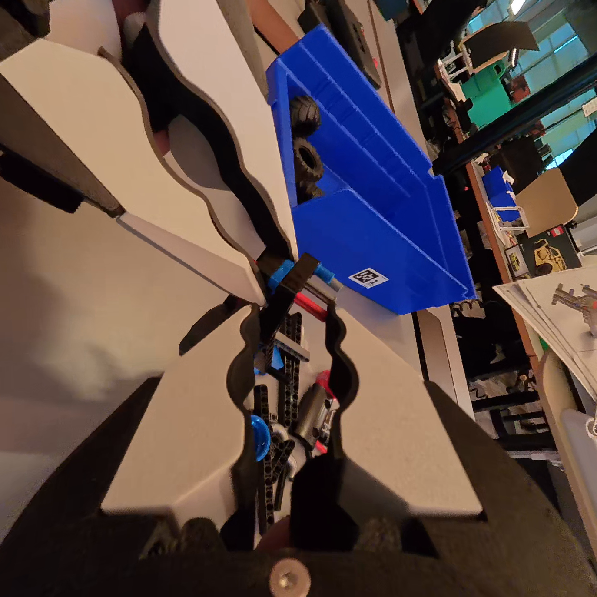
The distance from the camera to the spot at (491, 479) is 6.5 centimeters.
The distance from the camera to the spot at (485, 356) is 205.4 centimeters.
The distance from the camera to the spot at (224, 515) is 6.8 centimeters.
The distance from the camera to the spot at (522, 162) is 269.9 centimeters.
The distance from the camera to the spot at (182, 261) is 12.5 centimeters.
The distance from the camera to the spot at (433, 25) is 227.0 centimeters.
